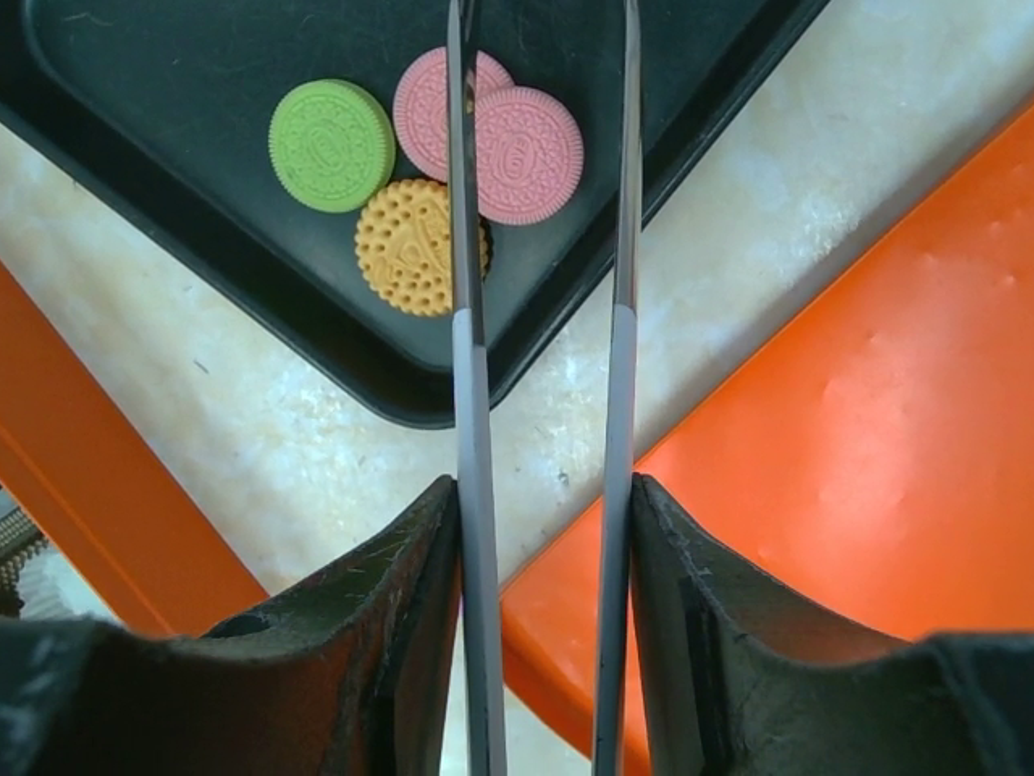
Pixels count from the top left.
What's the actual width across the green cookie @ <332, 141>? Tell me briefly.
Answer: Somewhere near 0.044m.
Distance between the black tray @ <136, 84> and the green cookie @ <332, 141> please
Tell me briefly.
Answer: Close to 0.082m.
